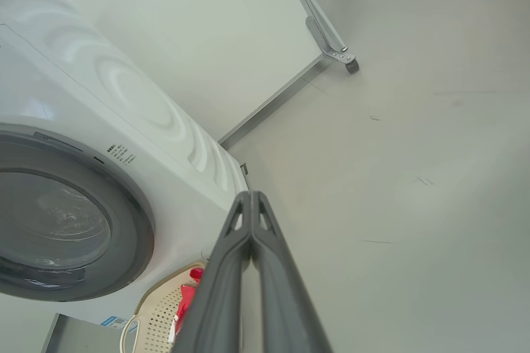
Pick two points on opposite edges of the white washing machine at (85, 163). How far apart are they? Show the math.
Actual size: about 81.6 cm
Endpoints: (85, 23), (85, 319)
Size in pixels = 319 - 23 = 296 px
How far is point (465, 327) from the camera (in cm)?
34.3
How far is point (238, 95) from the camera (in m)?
1.013
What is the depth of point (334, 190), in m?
0.648
